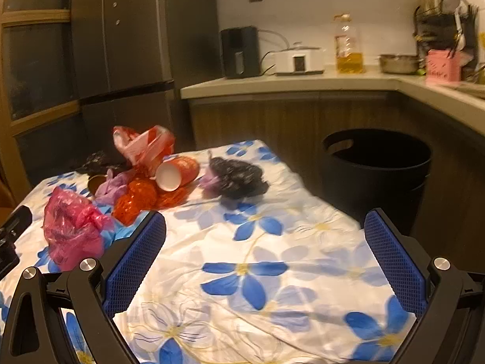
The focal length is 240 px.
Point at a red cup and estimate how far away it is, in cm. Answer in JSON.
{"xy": [178, 171], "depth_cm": 40.6}
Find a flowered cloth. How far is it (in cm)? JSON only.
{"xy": [265, 294], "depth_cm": 24.2}
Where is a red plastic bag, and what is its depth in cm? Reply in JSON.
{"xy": [146, 150], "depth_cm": 38.2}
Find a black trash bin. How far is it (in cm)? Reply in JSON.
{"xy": [399, 170], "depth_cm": 32.5}
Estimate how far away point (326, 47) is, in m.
1.398
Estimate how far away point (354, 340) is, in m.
0.179
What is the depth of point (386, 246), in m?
0.092
